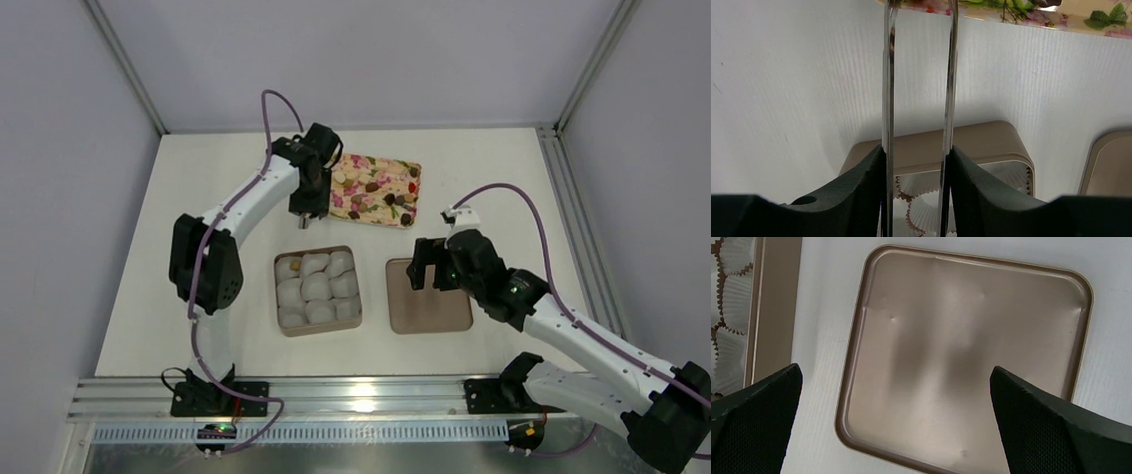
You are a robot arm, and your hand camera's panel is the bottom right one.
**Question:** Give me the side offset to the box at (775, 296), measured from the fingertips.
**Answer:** Left 10.7 centimetres.

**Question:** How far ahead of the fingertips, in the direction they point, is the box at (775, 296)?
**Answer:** 11.8 centimetres.

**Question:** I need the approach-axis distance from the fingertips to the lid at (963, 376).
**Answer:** 6.0 centimetres.

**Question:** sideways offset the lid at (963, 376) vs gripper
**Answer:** Right 5.5 centimetres.

